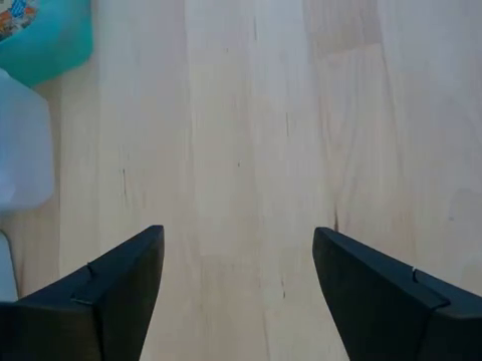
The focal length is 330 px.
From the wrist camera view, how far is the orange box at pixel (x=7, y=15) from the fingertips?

I estimate 306mm.

